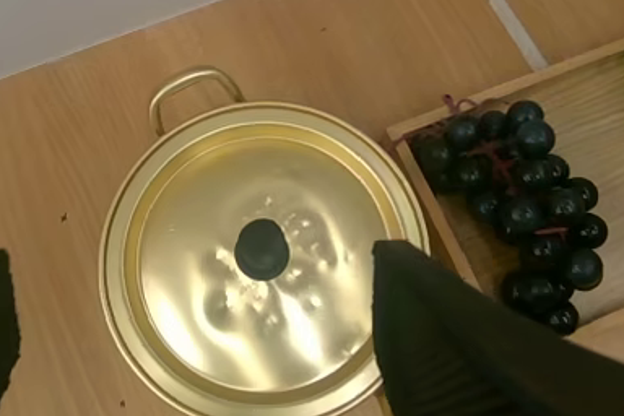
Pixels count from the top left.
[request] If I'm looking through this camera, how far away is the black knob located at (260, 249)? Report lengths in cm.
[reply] 31.1 cm.
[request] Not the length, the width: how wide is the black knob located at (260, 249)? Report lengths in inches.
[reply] 1.0 in.
